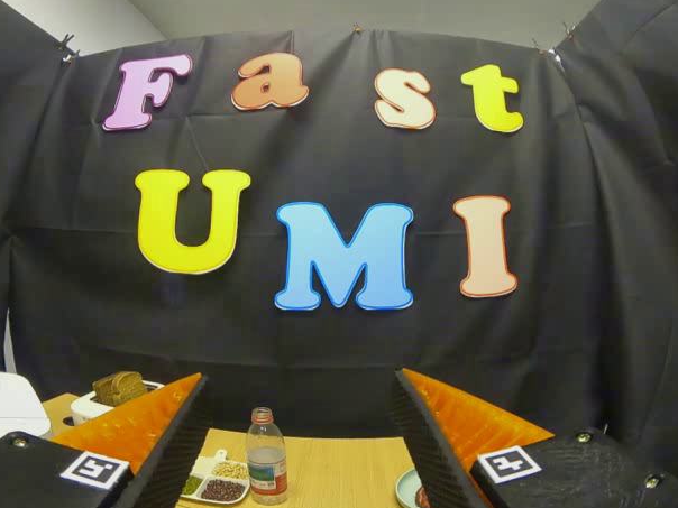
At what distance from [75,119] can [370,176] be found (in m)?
1.03

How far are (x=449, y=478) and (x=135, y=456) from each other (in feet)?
0.28

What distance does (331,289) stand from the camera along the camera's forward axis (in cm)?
93.1

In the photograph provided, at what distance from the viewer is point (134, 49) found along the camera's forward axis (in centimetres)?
98.0

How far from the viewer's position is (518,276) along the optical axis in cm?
91.0

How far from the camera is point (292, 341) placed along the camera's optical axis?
91.7 centimetres

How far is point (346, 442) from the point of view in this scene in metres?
0.72

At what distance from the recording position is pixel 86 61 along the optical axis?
0.96 m

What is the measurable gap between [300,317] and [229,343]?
212 millimetres

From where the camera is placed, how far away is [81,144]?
3.008ft

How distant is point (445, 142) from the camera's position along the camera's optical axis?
98.9 cm

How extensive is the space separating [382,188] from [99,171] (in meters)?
0.87

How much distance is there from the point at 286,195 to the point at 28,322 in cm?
100.0

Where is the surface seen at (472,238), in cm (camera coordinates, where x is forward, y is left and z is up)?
(93.3, -36.2, 4.3)

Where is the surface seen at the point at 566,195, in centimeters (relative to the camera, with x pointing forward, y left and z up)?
(90.8, -68.3, 17.8)

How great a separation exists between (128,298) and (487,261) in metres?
1.02

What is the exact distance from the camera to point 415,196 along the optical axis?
966 mm

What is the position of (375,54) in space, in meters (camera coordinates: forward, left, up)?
(1.026, -0.141, 0.744)
